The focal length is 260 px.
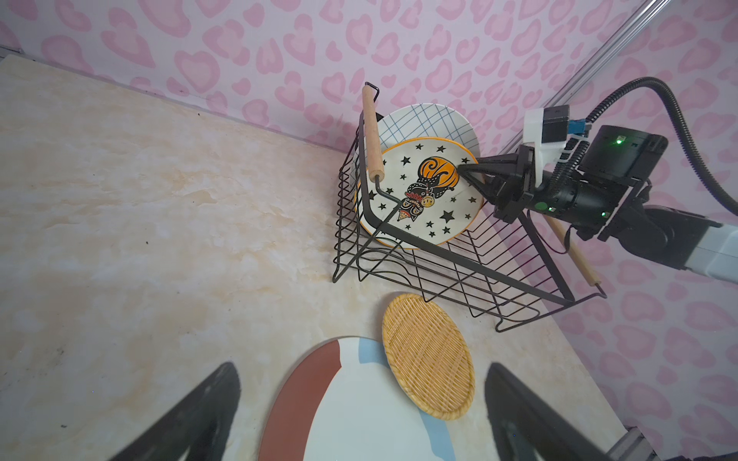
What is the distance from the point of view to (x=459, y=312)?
524mm

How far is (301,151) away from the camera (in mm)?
592

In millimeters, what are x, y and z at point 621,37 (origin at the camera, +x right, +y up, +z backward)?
(673, 460, -660)

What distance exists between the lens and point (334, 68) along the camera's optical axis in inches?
21.94

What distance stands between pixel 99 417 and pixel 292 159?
45.5cm

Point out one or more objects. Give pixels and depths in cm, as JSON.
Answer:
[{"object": "dish rack", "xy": [371, 133], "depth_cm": 34.0}]

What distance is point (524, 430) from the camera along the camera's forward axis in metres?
0.072

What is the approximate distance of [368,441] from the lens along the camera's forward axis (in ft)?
1.010

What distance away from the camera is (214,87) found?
1.705 feet

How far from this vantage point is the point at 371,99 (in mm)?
417

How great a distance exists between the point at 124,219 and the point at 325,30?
1.502 feet

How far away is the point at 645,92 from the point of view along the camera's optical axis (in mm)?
637

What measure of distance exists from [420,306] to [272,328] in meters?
0.257

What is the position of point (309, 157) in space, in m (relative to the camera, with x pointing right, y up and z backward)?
(-0.112, 0.156, -0.593)

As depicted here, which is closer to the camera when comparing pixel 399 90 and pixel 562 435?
pixel 562 435

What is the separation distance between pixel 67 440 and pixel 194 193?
0.929ft

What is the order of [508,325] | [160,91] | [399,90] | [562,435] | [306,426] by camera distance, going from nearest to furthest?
1. [562,435]
2. [306,426]
3. [160,91]
4. [508,325]
5. [399,90]

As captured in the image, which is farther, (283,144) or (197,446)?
(283,144)
